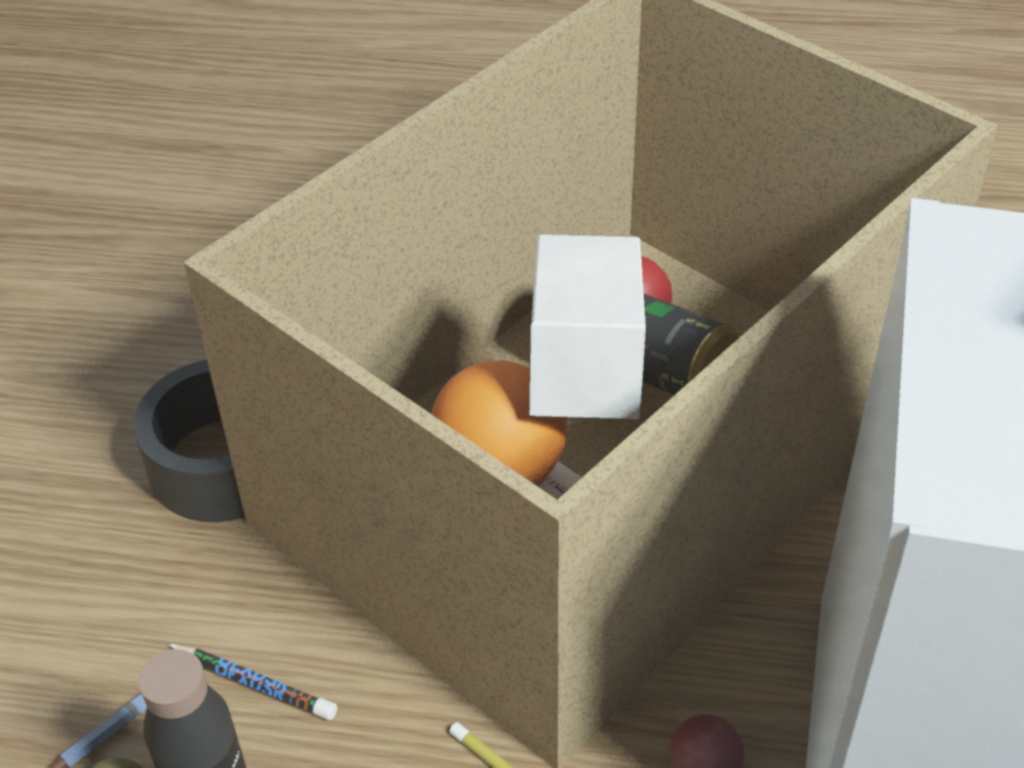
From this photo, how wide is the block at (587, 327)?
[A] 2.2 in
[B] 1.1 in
[A]
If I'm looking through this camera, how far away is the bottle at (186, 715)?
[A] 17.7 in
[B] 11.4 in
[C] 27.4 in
[C]
